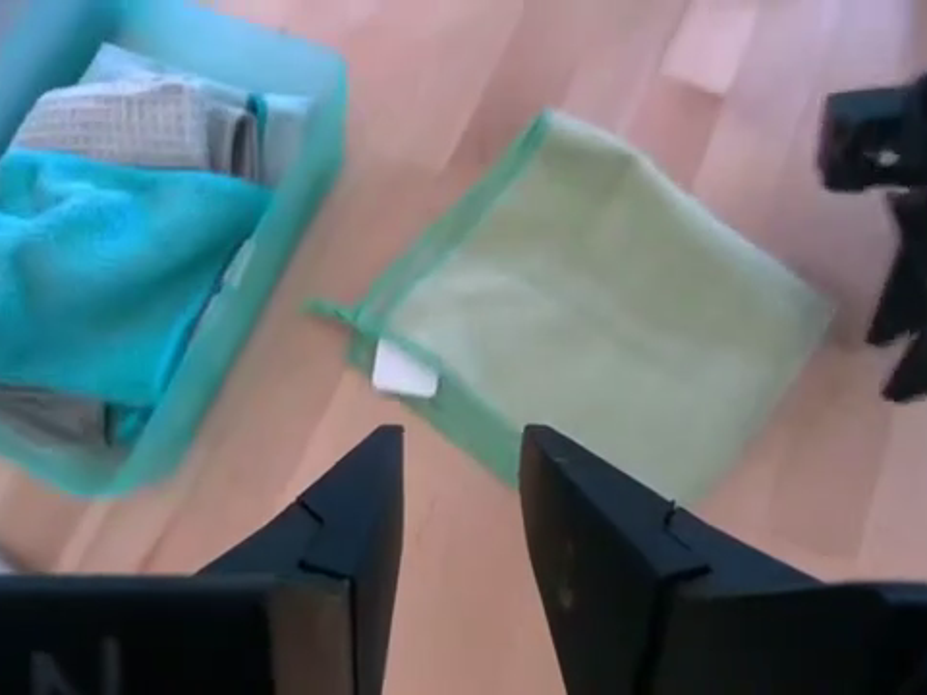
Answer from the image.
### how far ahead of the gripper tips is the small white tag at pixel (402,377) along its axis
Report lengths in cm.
22.7 cm

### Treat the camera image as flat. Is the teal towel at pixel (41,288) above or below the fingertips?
above

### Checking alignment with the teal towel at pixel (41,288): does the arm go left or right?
left

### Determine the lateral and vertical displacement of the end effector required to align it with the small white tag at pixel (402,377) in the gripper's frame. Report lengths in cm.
1.3 cm left, 7.6 cm down

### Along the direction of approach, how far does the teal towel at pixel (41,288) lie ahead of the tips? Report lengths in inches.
7.6 in

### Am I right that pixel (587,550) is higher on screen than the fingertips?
no

